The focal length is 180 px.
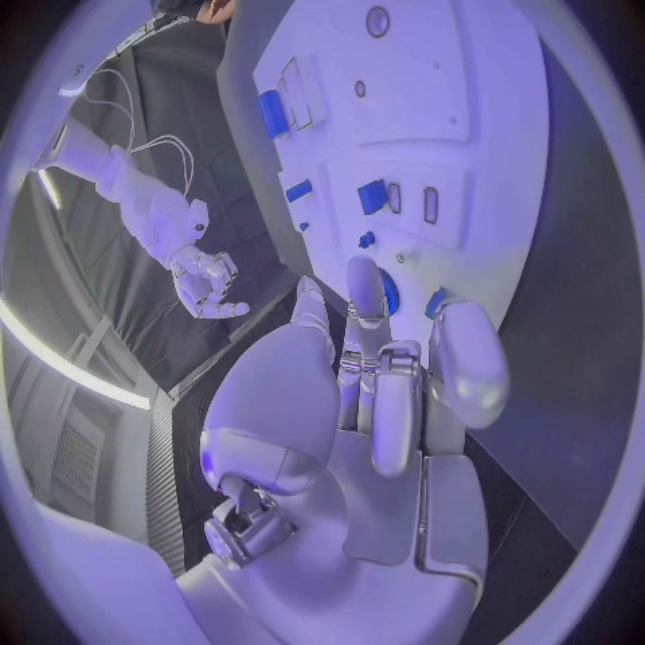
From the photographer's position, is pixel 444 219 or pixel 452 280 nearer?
pixel 444 219

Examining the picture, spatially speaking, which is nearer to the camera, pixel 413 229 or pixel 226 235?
pixel 413 229

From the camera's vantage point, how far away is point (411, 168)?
11.4cm

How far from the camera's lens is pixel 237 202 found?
0.953 m

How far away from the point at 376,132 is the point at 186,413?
4.897ft

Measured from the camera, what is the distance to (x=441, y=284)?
6.18 inches

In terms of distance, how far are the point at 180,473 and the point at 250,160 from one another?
135.7cm

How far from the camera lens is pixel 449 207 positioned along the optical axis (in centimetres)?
10.4

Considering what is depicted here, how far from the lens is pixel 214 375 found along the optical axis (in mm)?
1121

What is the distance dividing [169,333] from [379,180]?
141.9cm

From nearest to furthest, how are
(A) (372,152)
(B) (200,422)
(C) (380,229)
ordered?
(A) (372,152) < (C) (380,229) < (B) (200,422)

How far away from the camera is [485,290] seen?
0.114 m

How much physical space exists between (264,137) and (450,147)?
399 mm

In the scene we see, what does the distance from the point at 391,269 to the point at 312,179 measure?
0.157 m

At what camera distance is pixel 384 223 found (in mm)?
179

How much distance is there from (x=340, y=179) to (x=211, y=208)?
1040 mm

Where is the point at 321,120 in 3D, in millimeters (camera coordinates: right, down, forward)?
(-4, -181, 153)

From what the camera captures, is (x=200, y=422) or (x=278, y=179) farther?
(x=200, y=422)

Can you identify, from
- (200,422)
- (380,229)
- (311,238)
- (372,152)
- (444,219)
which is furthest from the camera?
(200,422)

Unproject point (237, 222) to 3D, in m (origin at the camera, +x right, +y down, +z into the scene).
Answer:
(-0.561, -0.524, 1.014)

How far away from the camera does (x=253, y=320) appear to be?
51.16 inches

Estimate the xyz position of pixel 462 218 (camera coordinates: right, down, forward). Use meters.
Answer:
(0.101, -0.062, 0.102)

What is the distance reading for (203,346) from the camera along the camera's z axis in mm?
1166
